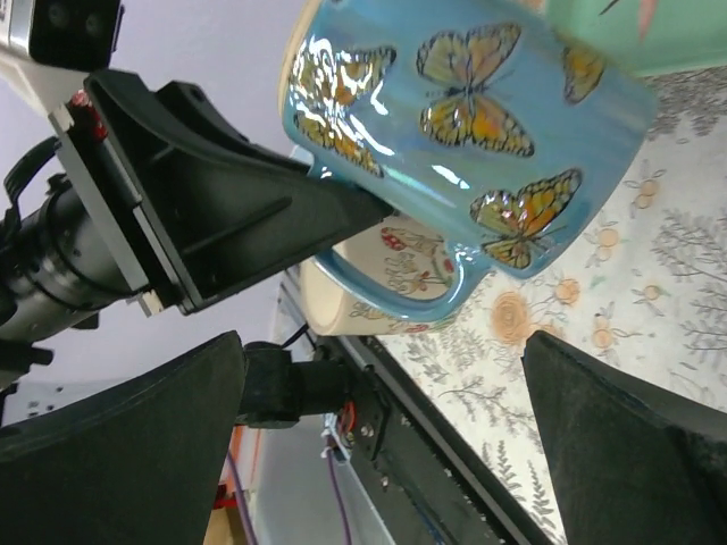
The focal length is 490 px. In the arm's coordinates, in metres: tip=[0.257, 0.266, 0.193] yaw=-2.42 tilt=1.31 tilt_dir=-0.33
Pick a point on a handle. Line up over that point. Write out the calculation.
Handle: at (410, 309)
Spot straight below the gripper: (724, 336)
Offset right in the image ≈ -0.043 m
Offset up in the image ≈ 0.011 m
Image right, in the arm's axes = (cos(yaw), sin(yaw)) = (cos(-2.42), sin(-2.42)) = (-0.751, -0.661)
Image up, in the arm's axes = (-sin(yaw), cos(yaw)) = (0.661, -0.751)
Move = offset right × image right + offset up × image up = -0.043 × (-0.751, -0.661) + 0.011 × (0.661, -0.751) = (0.040, 0.020) m
Goal = tip + move = (0.257, 0.266) + (0.040, 0.020) = (0.297, 0.286) m
Length of the move = √(0.040² + 0.020²) = 0.045 m
Lined up to begin with (within 0.02 m)? 0.045 ≥ 0.02, so no
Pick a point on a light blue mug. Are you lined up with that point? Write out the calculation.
Light blue mug: at (457, 110)
Spot straight below the gripper: (724, 336)
Offset right in the image ≈ 0.018 m (measured parallel to the ground, though from here the point appears left of the landing spot)
Offset up in the image ≈ 0.068 m
Image right, in the arm's axes = (cos(yaw), sin(yaw)) = (cos(-2.42), sin(-2.42)) = (-0.751, -0.661)
Image up, in the arm's axes = (-sin(yaw), cos(yaw)) = (0.661, -0.751)
Move = offset right × image right + offset up × image up = 0.018 × (-0.751, -0.661) + 0.068 × (0.661, -0.751) = (0.031, -0.063) m
Goal = tip + move = (0.257, 0.266) + (0.031, -0.063) = (0.288, 0.203) m
Length of the move = √(0.031² + (-0.063)²) = 0.070 m
Lined up (within 0.02 m)? 0.070 ≥ 0.02, so no
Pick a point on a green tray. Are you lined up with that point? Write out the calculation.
Green tray: at (708, 33)
Spot straight below the gripper: (724, 336)
Offset right in the image ≈ 0.008 m (measured parallel to the ground, though from here the point appears left of the landing spot)
Offset up in the image ≈ 0.151 m
Image right, in the arm's axes = (cos(yaw), sin(yaw)) = (cos(-2.42), sin(-2.42)) = (-0.751, -0.661)
Image up, in the arm's axes = (-sin(yaw), cos(yaw)) = (0.661, -0.751)
Move = offset right × image right + offset up × image up = 0.008 × (-0.751, -0.661) + 0.151 × (0.661, -0.751) = (0.094, -0.119) m
Goal = tip + move = (0.257, 0.266) + (0.094, -0.119) = (0.351, 0.147) m
Length of the move = √(0.094² + (-0.119)²) = 0.152 m
Lined up (within 0.02 m)? 0.152 ≥ 0.02, so no
